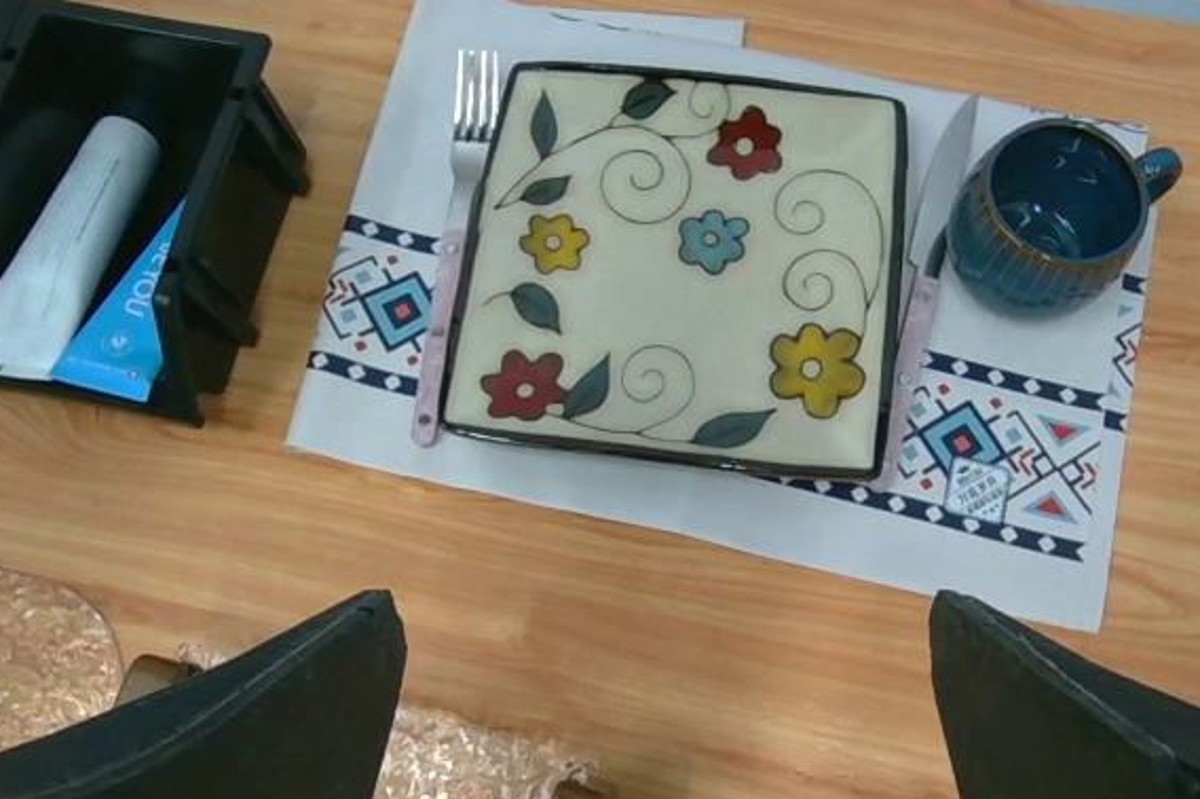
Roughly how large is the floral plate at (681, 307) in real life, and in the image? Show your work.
True size: about 21.3 cm
Opposite edges: (473, 240), (898, 292)
Apparent size = sqrt((898 - 473)^2 + (292 - 240)^2) = 428 px
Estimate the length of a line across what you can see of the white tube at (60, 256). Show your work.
True size: about 4.0 cm
Opposite edges: (27, 236), (99, 281)
Apparent size = sqrt((99 - 27)^2 + (281 - 236)^2) = 85 px
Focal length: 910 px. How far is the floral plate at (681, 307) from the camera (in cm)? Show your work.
Distance from the camera = focal length * true size / apparent size = 910 * 21.3 / 428 = 45.3 cm
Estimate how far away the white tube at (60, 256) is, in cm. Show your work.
Distance from the camera = focal length * true size / apparent size = 910 * 4.0 / 85 = 42.8 cm
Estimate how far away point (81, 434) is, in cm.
45.3
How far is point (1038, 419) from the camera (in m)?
0.448
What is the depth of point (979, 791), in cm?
12.4
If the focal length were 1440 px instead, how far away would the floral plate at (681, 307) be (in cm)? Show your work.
Distance from the camera = focal length * true size / apparent size = 1440 * 21.3 / 428 = 71.7 cm
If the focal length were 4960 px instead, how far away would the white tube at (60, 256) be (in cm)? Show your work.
Distance from the camera = focal length * true size / apparent size = 4960 * 4.0 / 85 = 233.4 cm
